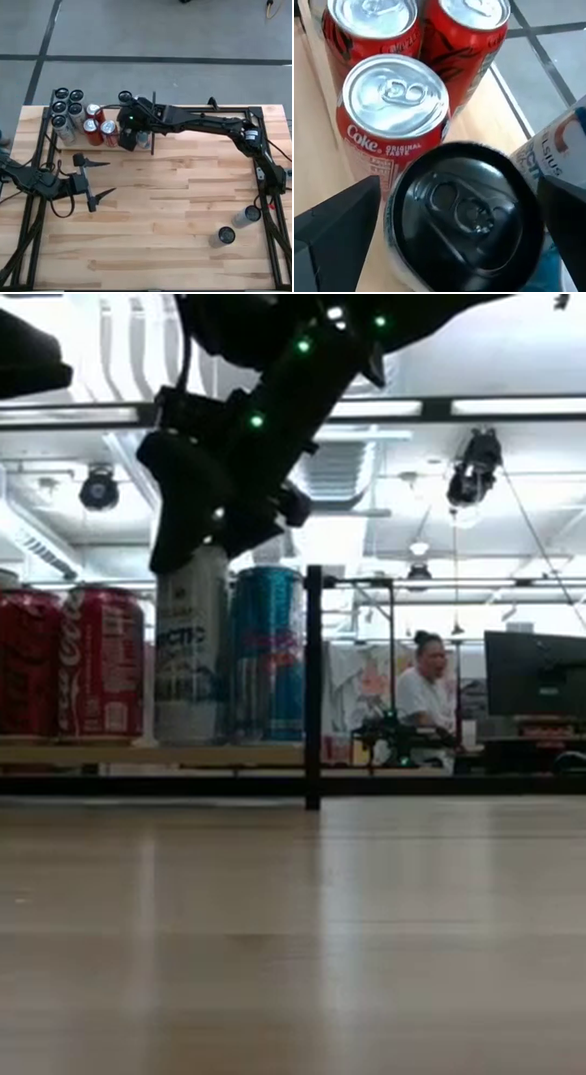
right of the claw: the red cola can at x=395, y=113? Reply YES or NO. Answer: NO
What's the approach distance from the fingertips to the red cola can at x=395, y=113? Answer: about 3.6 cm
how far is the tall black-topped beverage can at x=464, y=212 away from the gripper tips Answer: about 2.0 cm
how far up or down should you move the gripper, in its own frame, to line up on the red cola can at x=395, y=113? Answer: 2.3 cm up
